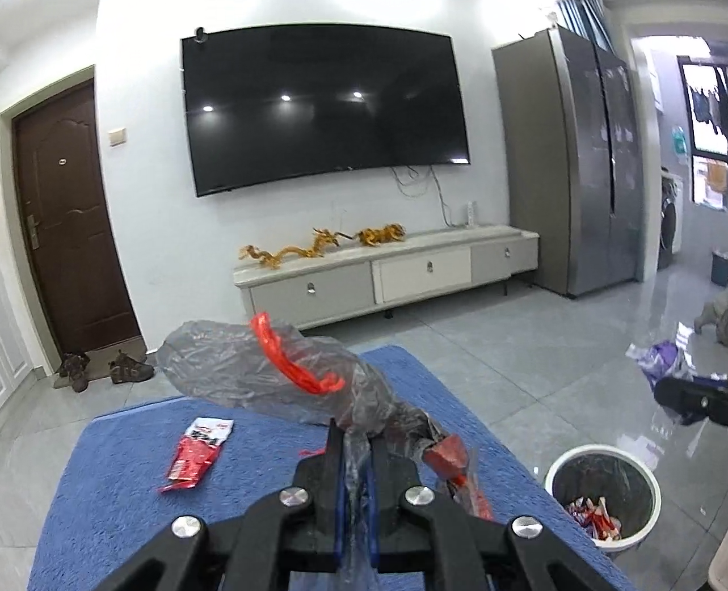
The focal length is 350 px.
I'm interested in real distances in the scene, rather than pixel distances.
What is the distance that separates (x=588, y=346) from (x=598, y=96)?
1589 millimetres

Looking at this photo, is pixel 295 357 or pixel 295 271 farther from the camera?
pixel 295 271

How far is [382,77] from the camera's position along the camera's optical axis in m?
1.640

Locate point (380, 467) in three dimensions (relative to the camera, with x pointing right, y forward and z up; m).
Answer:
(0.005, 0.086, -0.046)

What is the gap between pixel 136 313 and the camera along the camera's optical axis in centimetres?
158.0

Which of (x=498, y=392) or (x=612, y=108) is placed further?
(x=612, y=108)

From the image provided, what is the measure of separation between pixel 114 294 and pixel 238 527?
8.474ft

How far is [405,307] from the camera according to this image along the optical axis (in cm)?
205.9

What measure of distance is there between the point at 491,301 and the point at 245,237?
56.81 inches

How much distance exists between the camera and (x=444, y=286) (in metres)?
1.876

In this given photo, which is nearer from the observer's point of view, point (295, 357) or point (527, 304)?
point (295, 357)

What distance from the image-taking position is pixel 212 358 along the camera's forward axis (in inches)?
4.12

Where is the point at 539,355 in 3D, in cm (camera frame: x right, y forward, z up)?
(77.8, 138.3, -24.6)

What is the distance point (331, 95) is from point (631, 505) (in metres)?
1.959

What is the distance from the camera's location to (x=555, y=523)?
242mm

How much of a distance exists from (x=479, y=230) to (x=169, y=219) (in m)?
1.753

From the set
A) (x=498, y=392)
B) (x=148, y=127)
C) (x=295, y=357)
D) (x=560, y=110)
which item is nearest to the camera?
(x=295, y=357)

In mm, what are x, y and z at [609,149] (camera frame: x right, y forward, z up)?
(1563, 1692, 995)

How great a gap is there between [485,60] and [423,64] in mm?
609

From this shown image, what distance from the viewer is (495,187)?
2183mm

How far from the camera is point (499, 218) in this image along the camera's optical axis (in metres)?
2.254

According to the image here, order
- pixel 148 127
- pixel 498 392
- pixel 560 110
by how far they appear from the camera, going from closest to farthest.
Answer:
pixel 498 392
pixel 148 127
pixel 560 110

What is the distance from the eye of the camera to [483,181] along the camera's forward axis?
2.135m
